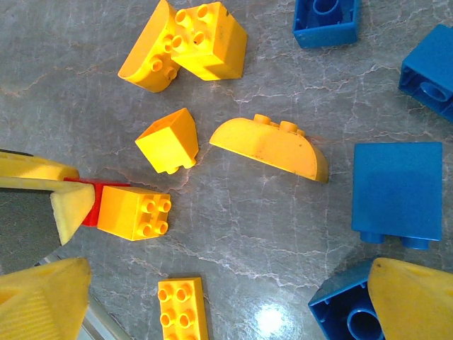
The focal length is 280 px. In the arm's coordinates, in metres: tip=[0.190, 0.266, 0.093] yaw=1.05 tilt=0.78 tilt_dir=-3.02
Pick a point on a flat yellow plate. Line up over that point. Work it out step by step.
Flat yellow plate: at (182, 308)
Where the gripper would land: (298, 244)
Gap right in the picture ≈ -0.078 m
Gap up in the picture ≈ -0.046 m
Picture right, in the arm's axes = (cos(yaw), sin(yaw)) = (cos(1.05), sin(1.05)) = (0.498, 0.867)
Picture up, in the arm's axes = (-sin(yaw), cos(yaw)) = (-0.867, 0.498)
Move = gap right · picture right + gap up · picture up = -0.078 · (0.498, 0.867) + (-0.046) · (-0.867, 0.498) = (0.001, -0.091) m
New position = tip + move = (0.190, 0.266) + (0.001, -0.091) = (0.191, 0.175) m
Length of the move = √(0.001² + (-0.091)²) = 0.091 m
Already lined up (within 0.02 m)? 0.091 ≥ 0.02, so no
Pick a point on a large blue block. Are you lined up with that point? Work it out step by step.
Large blue block: at (396, 188)
Where the gripper would land: (298, 244)
Gap right in the picture ≈ 0.051 m
Gap up in the picture ≈ 0.028 m
Picture right, in the arm's axes = (cos(yaw), sin(yaw)) = (cos(1.05), sin(1.05)) = (0.498, 0.867)
Picture up, in the arm's axes = (-sin(yaw), cos(yaw)) = (-0.867, 0.498)
Move = gap right · picture right + gap up · picture up = 0.051 · (0.498, 0.867) + 0.028 · (-0.867, 0.498) = (0.001, 0.058) m
New position = tip + move = (0.190, 0.266) + (0.001, 0.058) = (0.191, 0.324) m
Length of the move = √(0.001² + 0.058²) = 0.058 m
Lined up (within 0.02 m)? 0.058 ≥ 0.02, so no
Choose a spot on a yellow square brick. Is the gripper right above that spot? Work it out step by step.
Yellow square brick: at (134, 213)
Where the gripper would land: (298, 244)
Gap right in the picture ≈ -0.099 m
Gap up in the picture ≈ 0.017 m
Picture right, in the arm's axes = (cos(yaw), sin(yaw)) = (cos(1.05), sin(1.05)) = (0.498, 0.867)
Picture up, in the arm's axes = (-sin(yaw), cos(yaw)) = (-0.867, 0.498)
Move = gap right · picture right + gap up · picture up = -0.099 · (0.498, 0.867) + 0.017 · (-0.867, 0.498) = (-0.064, -0.077) m
New position = tip + move = (0.190, 0.266) + (-0.064, -0.077) = (0.126, 0.189) m
Length of the move = √((-0.064)² + (-0.077)²) = 0.100 m
Lined up (within 0.02 m)? 0.100 ≥ 0.02, so no
